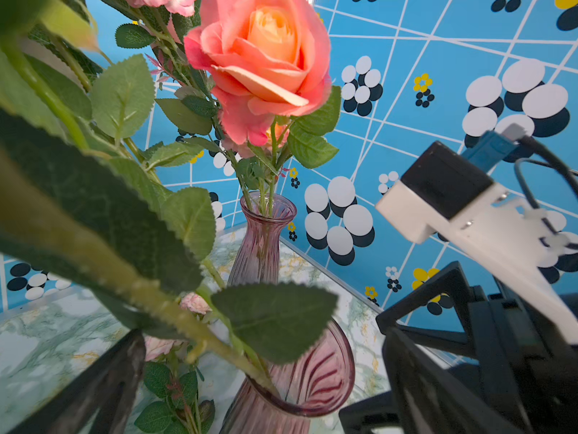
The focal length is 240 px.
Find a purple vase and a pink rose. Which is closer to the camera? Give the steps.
Purple vase: at (255, 266), depth ≈ 44.1 cm
Pink rose: at (260, 42), depth ≈ 11.8 cm
Depths: 11.8 < 44.1
Closer: pink rose
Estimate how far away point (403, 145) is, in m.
0.53
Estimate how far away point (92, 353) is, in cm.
37.1
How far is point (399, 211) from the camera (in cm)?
13.1
